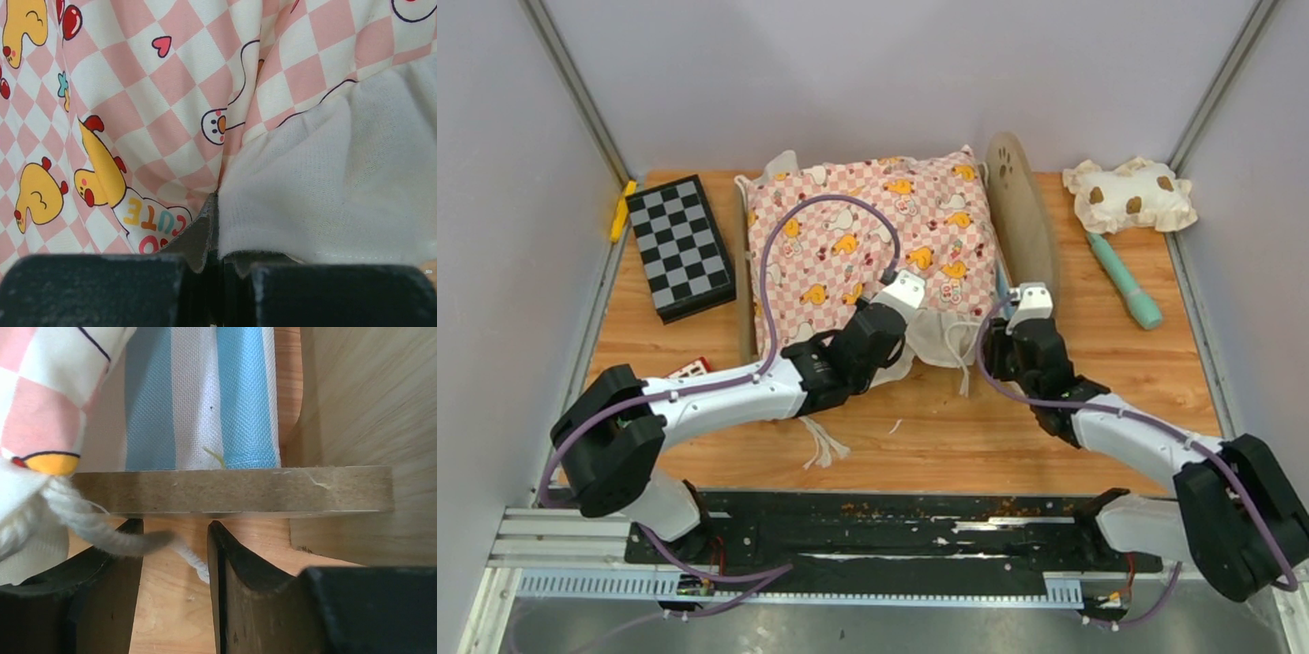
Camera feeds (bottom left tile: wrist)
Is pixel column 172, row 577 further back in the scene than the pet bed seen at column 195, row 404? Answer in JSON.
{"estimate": true}
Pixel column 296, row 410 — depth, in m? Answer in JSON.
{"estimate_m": 0.217}
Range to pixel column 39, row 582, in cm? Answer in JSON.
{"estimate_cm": 7.1}
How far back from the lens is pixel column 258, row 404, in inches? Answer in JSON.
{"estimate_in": 4.7}
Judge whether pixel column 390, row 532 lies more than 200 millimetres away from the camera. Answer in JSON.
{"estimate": false}
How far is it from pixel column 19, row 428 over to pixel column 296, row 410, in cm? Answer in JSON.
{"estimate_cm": 18.9}
